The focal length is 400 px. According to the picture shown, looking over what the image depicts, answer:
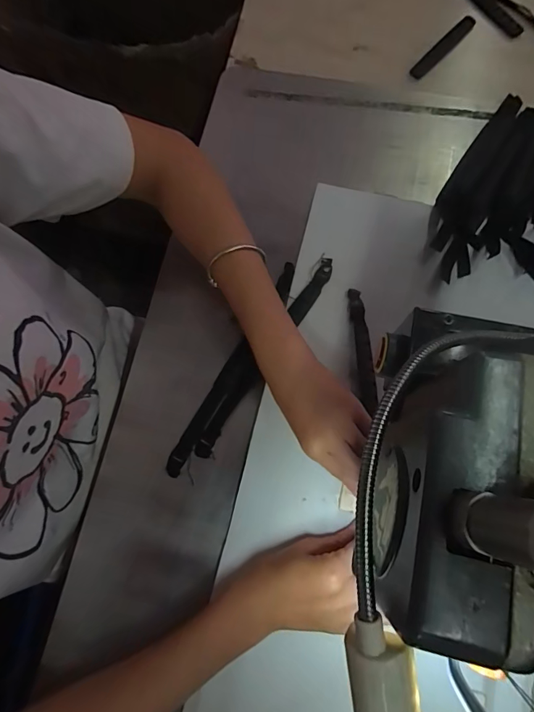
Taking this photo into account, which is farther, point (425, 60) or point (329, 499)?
point (425, 60)

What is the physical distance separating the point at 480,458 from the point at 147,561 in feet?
0.998

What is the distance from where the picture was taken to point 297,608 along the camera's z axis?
286 millimetres

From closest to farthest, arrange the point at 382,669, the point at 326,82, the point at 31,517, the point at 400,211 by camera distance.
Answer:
the point at 382,669, the point at 31,517, the point at 400,211, the point at 326,82

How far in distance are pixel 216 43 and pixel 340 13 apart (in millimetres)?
162

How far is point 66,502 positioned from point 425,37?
660 mm

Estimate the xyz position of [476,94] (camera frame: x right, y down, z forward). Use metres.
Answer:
(0.243, -0.303, 0.471)

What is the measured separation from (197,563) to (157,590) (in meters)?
0.039

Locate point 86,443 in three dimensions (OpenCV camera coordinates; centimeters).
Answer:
(-17.3, 8.5, 38.3)

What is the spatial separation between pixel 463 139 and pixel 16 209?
45.5 centimetres

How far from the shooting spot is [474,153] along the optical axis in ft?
1.470

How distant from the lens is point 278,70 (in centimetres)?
50.0

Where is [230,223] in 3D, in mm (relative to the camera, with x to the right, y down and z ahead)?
(-32, -117, 360)

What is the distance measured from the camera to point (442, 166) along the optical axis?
1.459ft

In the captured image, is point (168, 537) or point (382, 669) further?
point (168, 537)

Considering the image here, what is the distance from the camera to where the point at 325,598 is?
0.279 metres

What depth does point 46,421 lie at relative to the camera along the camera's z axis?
31.0cm

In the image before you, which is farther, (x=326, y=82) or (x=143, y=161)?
(x=326, y=82)

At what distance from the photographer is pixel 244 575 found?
31.0 centimetres

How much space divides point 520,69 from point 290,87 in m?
0.282

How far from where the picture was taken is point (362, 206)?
439mm

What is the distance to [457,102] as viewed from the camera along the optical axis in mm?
472

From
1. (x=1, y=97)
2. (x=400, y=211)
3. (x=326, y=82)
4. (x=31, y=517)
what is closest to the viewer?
(x=1, y=97)
